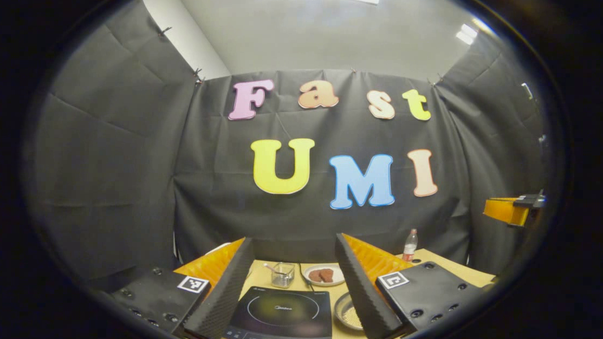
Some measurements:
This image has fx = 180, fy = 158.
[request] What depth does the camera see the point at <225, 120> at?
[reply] 1042 mm
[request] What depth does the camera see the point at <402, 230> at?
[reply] 858 mm
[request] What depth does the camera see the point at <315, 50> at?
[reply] 2059 mm
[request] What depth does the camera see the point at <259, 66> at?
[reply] 2404 mm
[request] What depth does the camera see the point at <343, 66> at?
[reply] 2339 mm
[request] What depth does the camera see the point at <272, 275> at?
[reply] 595 mm
